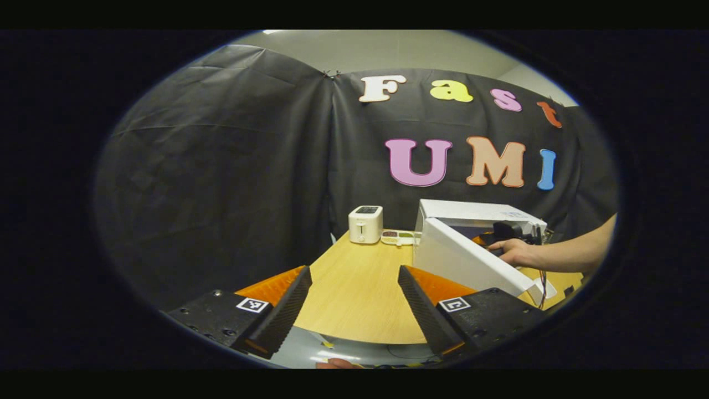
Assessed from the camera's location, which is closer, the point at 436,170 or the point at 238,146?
the point at 238,146

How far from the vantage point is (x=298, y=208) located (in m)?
0.797

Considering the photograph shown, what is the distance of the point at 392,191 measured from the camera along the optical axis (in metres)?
0.877

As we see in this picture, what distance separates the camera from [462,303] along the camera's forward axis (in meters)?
0.063

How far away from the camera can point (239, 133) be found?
48.6 cm

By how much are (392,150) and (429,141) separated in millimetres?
190

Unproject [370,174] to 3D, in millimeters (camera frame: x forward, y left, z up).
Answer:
(892, -82, 168)

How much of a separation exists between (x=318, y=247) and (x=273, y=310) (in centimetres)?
92.1

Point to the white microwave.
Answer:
(476,213)

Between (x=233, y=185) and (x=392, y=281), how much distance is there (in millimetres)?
644

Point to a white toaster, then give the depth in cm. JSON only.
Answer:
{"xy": [365, 224], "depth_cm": 72.0}

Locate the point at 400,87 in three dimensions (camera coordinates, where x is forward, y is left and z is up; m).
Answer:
(0.724, -0.239, 0.696)

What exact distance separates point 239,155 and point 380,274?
2.224 feet

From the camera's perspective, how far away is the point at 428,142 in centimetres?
75.8

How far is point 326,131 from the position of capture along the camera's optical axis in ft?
2.920

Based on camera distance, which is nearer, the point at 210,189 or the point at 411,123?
the point at 210,189

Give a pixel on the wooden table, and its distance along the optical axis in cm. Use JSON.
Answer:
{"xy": [354, 288], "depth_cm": 47.7}

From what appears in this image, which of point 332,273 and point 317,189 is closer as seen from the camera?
point 332,273

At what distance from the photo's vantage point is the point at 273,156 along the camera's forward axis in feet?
2.088

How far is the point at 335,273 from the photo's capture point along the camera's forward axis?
0.559 m
